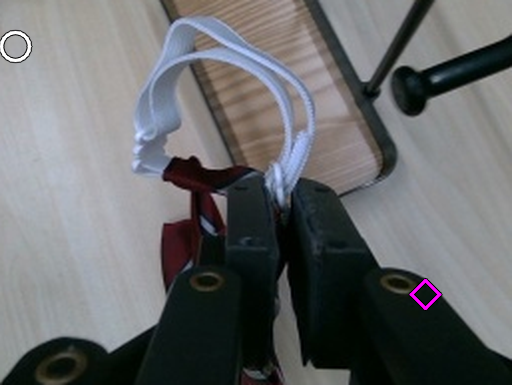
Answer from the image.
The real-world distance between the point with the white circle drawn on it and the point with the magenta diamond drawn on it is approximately 33 cm.
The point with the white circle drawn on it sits 30 cm from the camera.
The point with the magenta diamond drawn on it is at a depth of 7 cm.
